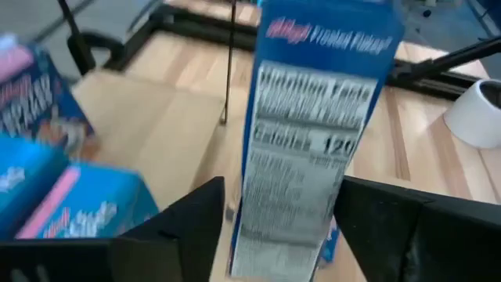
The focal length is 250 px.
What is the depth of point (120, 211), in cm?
13.2
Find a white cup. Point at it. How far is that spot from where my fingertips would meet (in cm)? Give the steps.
Where the fingertips would meet: pixel (276, 187), depth ≈ 11.0 cm
White cup: pixel (477, 113), depth ≈ 41.1 cm
Ahead = object depth − fingertip depth = 41.1 − 11.0 = 30.1 cm
Right of the fingertips ≈ 36.0 cm
Down from the fingertips ≈ -6.7 cm
Total distance = √(ahead² + right² + down²) = √(30.1² + 36.0² + (-6.7)²) = 47.4 cm
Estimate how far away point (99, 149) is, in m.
0.290
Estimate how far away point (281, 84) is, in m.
0.078
